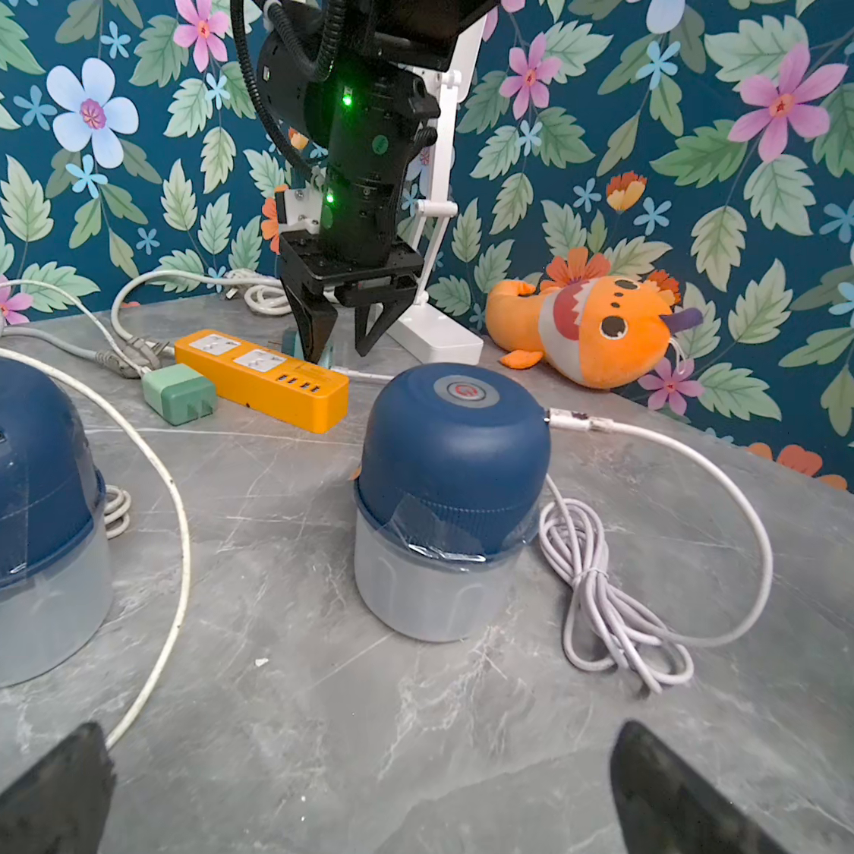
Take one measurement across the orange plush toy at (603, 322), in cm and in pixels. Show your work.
Actual size ≈ 20.6 cm
Opposite edges: (490, 294), (670, 339)
Apparent size = √((670 − 490)² + (339 − 294)²) = 186 px
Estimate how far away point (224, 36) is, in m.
0.56
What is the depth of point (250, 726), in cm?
21.6
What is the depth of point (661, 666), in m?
0.26
